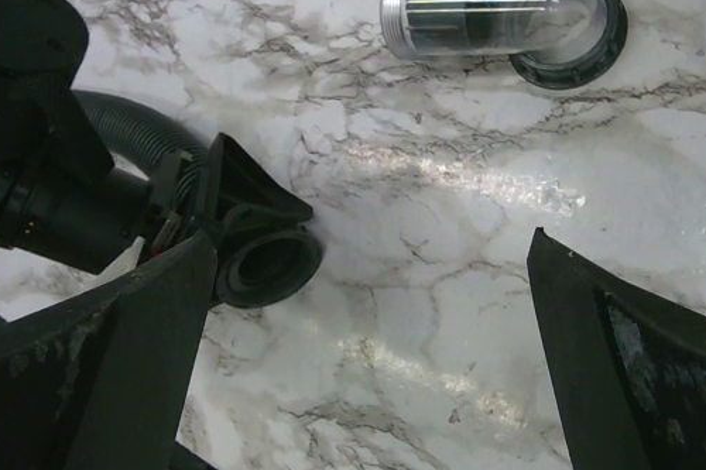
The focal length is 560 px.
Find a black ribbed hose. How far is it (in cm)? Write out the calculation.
Location: (136, 133)
Endpoints: (123, 157), (156, 111)
Apparent span = sqrt((156 - 123)^2 + (157 - 111)^2) = 57 px
True span ≈ 4.4 cm
Depth = focal length * true span / apparent span = 560 * 4.4 / 57 = 43.2 cm
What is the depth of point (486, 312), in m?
0.322
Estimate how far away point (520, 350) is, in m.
0.309
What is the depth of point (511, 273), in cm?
31.9
